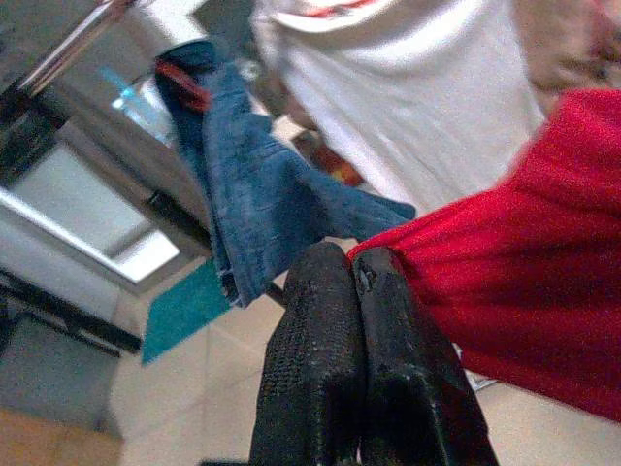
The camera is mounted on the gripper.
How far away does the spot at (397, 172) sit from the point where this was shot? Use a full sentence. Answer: The estimated depth of the spot at (397, 172) from the camera is 56.5 cm.
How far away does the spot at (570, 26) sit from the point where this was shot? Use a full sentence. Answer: The estimated depth of the spot at (570, 26) from the camera is 29.1 cm.
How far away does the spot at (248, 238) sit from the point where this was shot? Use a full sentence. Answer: The estimated depth of the spot at (248, 238) from the camera is 38.4 cm.
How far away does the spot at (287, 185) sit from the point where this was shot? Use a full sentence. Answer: The estimated depth of the spot at (287, 185) from the camera is 36.8 cm.
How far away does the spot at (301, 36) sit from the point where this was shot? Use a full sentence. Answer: The estimated depth of the spot at (301, 36) from the camera is 43.2 cm.
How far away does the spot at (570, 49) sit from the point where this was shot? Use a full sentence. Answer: The estimated depth of the spot at (570, 49) from the camera is 30.0 cm.
